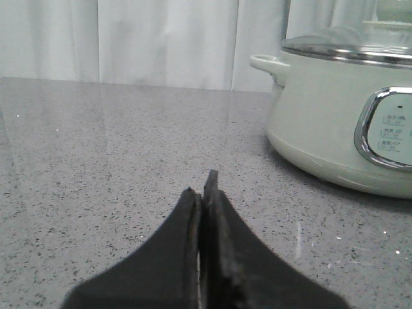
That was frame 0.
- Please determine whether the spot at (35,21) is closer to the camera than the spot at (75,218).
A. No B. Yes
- A.
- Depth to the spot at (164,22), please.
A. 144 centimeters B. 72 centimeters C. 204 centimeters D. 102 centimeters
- B.
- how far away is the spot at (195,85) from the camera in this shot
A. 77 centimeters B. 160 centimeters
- A.
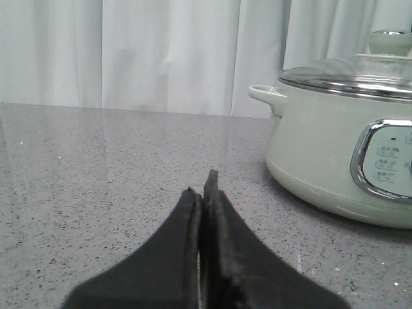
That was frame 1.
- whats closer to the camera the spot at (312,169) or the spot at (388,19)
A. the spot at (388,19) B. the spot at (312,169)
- B.
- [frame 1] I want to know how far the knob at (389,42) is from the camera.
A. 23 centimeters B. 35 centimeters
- B.
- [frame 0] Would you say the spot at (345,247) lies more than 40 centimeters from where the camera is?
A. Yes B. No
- B.
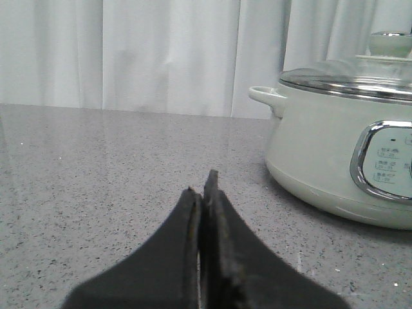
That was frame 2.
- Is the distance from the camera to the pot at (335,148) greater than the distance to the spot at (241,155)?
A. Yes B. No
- B.
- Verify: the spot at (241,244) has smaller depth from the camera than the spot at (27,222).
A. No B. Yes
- B.
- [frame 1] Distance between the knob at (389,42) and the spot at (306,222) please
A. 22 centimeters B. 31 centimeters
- A.
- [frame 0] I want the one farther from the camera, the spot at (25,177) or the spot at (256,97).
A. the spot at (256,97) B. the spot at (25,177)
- A.
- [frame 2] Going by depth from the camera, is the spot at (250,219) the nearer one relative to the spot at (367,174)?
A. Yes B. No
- B.
